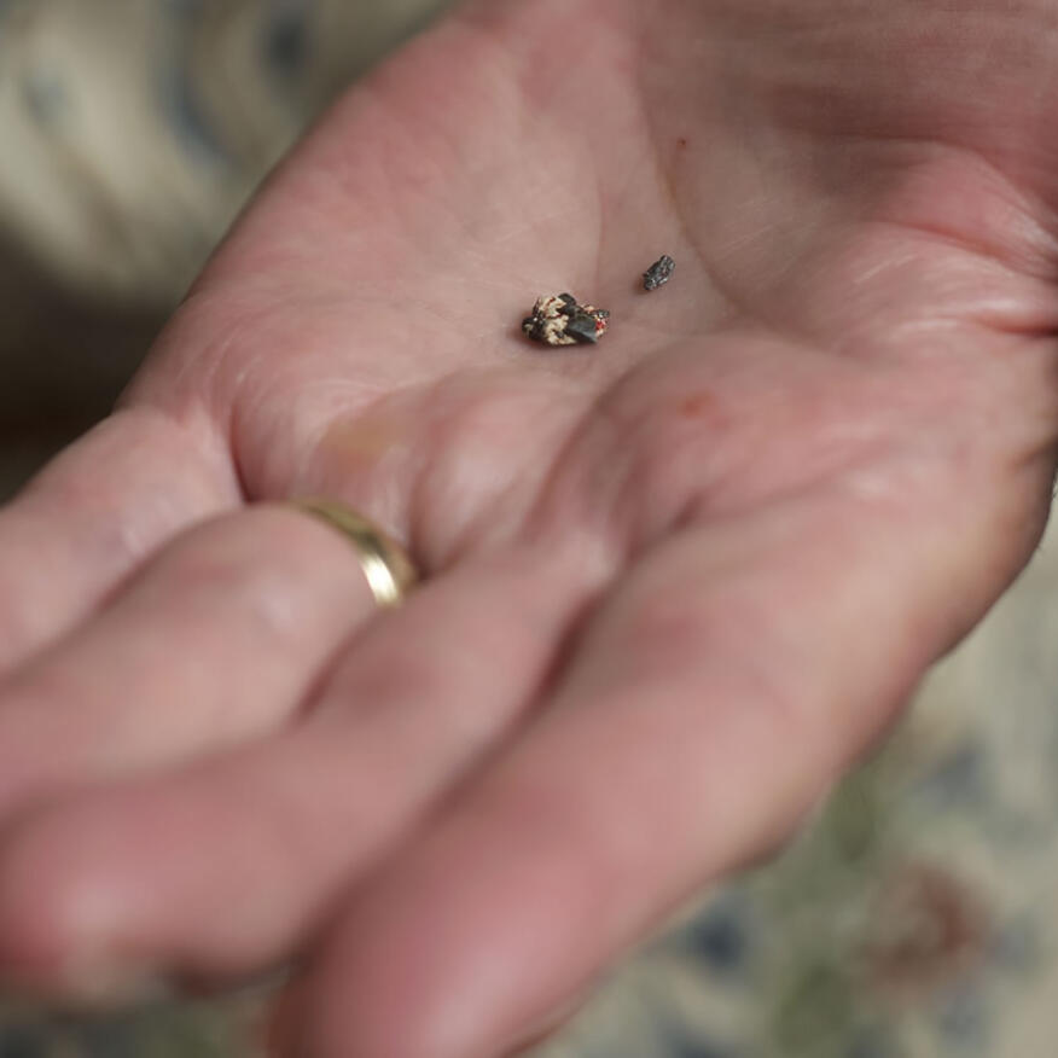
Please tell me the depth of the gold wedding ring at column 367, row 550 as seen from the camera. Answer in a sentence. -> Seen from the camera, the gold wedding ring at column 367, row 550 lies at a depth of 0.285 m.
